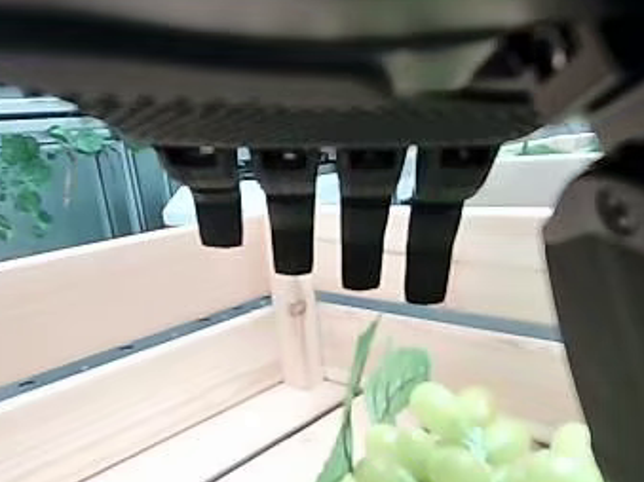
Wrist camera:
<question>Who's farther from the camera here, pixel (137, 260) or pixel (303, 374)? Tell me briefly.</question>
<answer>Pixel (303, 374).</answer>
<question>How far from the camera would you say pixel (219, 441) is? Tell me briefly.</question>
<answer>Around 31.0 cm.</answer>
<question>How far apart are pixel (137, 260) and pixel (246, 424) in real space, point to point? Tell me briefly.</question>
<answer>Around 11.3 cm.</answer>
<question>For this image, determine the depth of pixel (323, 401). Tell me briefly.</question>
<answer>About 35.0 cm.</answer>
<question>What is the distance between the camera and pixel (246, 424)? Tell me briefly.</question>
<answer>Roughly 32.6 cm from the viewpoint.</answer>
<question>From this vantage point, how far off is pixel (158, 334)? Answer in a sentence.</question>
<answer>I'd estimate 32.9 cm.</answer>
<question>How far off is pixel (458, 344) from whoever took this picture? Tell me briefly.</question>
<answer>Approximately 33.4 cm.</answer>
